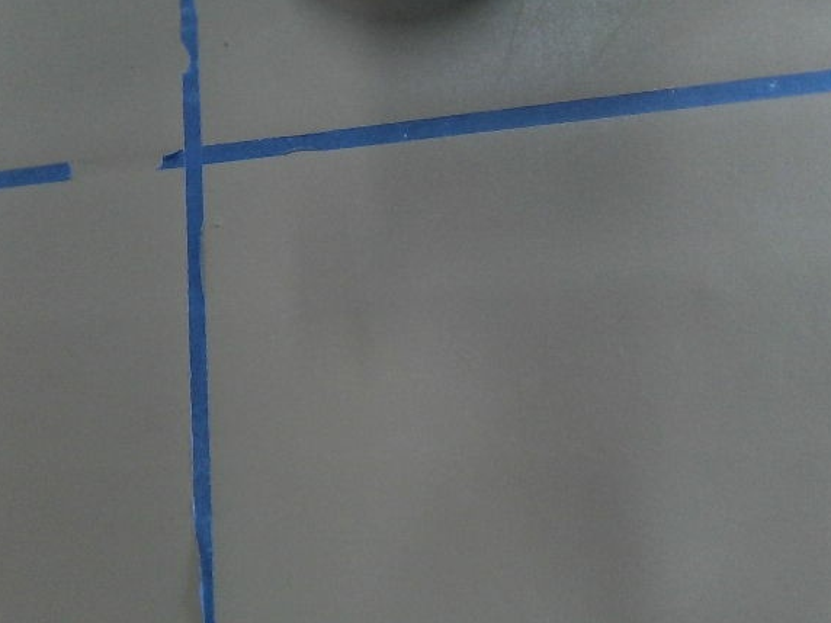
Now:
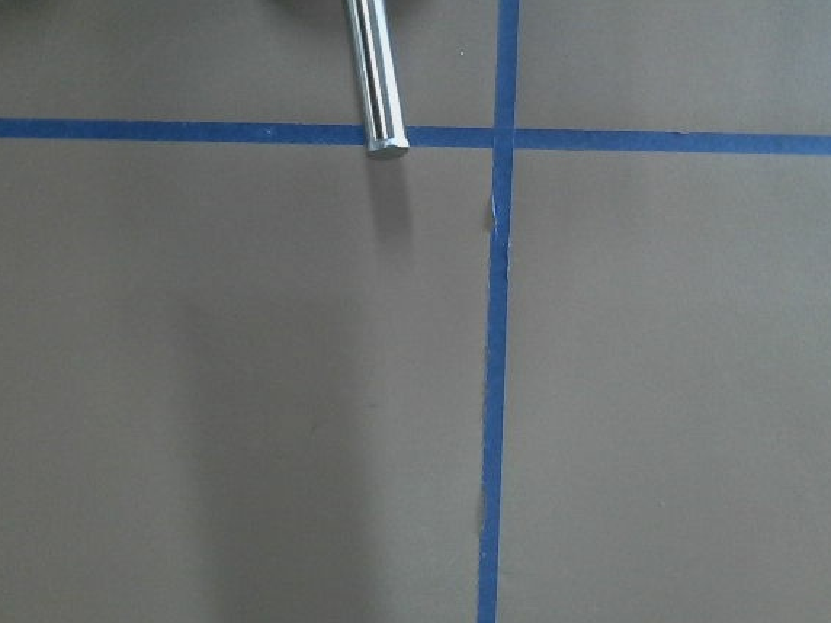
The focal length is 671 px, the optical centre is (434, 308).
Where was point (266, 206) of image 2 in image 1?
[774, 169]
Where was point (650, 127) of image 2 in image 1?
out of view
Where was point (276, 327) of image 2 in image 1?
[801, 304]
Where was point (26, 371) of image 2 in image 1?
[511, 381]
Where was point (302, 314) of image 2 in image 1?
out of view
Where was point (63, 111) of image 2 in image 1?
[533, 99]
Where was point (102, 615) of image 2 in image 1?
out of view
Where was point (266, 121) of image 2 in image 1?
[764, 77]
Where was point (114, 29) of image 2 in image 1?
[582, 8]
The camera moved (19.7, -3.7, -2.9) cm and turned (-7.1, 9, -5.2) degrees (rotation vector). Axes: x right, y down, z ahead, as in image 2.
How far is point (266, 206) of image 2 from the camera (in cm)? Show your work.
Same point in image 1: (774, 169)
Lens distortion: small
Corrected for the turn = (774, 169) rotated by (7.1, -9, 5.2) degrees = (672, 118)
Parallax in x = 672 - 266 = 406 px
Pixels from centre = 672 - 434 = 238 px
Depth = (focal length × move right - pixels from centre × move ahead) / parallax = (671 × 19.7 - 238 × (-2.9)) / 406 = (13218.7 - (-690.2)) / 406 = 13908.9 / 406 = 34.3 cm
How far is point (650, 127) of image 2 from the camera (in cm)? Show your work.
Same point in image 1: out of view, so can't triangulate
Depth ≈ 33.7 cm
